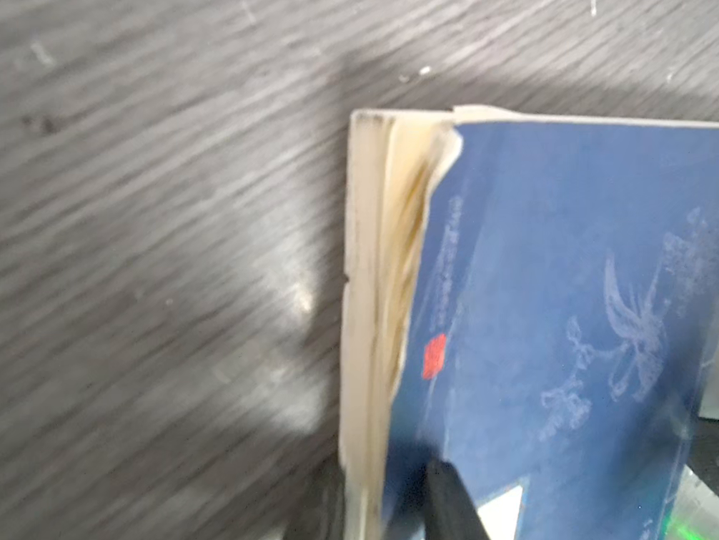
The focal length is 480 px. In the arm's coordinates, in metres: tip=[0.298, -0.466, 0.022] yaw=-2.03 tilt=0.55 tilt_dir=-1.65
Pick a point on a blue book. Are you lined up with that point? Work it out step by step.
Blue book: at (544, 241)
Going straight down, the gripper lands at: (370, 500)
Gap right in the picture ≈ 0.040 m
Gap up in the picture ≈ 0.044 m
Picture right, in the arm's axes = (cos(yaw), sin(yaw)) = (cos(-2.03), sin(-2.03)) = (-0.443, -0.896)
Picture up, in the arm's axes = (-sin(yaw), cos(yaw)) = (0.896, -0.443)
Move = gap right * picture right + gap up * picture up = 0.040 * (-0.443, -0.896) + 0.044 * (0.896, -0.443) = (0.022, -0.055) m
New position = tip + move = (0.298, -0.466) + (0.022, -0.055) = (0.320, -0.521) m
Distance to move = sqrt(0.022^2 + (-0.055)^2) = 0.059 m
Lined up (within 0.02 m)? 0.059 >= 0.02, so no
